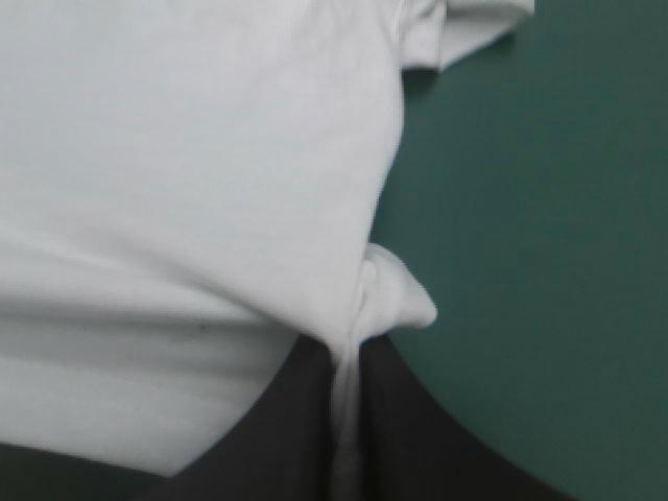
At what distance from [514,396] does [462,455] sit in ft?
0.48

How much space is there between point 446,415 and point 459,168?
0.536 feet

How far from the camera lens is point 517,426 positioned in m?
0.20

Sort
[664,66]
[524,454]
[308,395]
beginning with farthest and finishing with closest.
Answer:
[664,66], [524,454], [308,395]

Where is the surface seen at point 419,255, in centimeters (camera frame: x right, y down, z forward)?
(3.6, 1.2, 21.7)

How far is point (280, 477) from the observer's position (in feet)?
0.21

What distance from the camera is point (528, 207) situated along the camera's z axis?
8.80 inches

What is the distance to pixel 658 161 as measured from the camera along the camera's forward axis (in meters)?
0.23

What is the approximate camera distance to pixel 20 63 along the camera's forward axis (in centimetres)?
17.5

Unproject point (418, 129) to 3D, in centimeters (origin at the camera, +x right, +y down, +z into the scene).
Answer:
(3.9, -4.4, 23.5)

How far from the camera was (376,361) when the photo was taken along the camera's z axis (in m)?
0.10

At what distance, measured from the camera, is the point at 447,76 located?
243 mm

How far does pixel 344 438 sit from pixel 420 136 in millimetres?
159

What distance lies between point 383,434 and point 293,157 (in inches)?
3.99

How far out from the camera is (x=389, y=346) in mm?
105

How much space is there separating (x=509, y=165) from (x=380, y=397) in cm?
16.9

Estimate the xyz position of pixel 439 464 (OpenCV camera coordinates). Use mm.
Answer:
(14, 30, 66)

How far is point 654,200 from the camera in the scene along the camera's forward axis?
0.23m

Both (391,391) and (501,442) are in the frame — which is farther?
(501,442)

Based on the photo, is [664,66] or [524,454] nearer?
[524,454]

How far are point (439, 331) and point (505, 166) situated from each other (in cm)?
7.9

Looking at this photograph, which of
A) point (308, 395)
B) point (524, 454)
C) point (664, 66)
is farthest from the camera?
point (664, 66)
